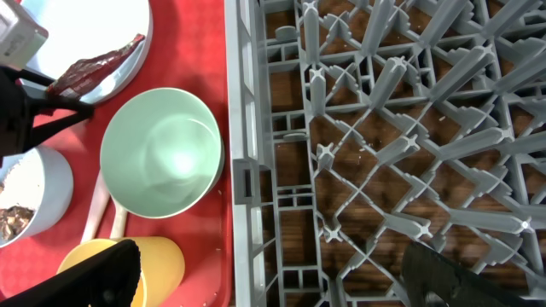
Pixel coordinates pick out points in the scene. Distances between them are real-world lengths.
<question>Between point (x=420, y=214) and point (x=41, y=36), how far is it? Round it. Write numbers in words.</question>
<answer>Thirty-four centimetres</answer>
<question>Estimate how far from the lens point (x=507, y=146) is. Round it. Write numbers in words.</question>
<answer>Twenty-three centimetres</answer>
<question>Which one is less deep in the scene, point (x=272, y=279) or point (x=88, y=153)?</question>
<answer>Point (x=272, y=279)</answer>
<question>I need to know which is nearer the camera, point (x=72, y=117) or point (x=41, y=36).</question>
<answer>Point (x=41, y=36)</answer>
<question>Depth to point (x=420, y=214), please. Round it. Write numbers in words.</question>
<answer>Twenty-four centimetres</answer>
<question>How far away from the viewer does point (x=469, y=149) sit? Round it. Write numbers in words.</question>
<answer>Nineteen centimetres</answer>
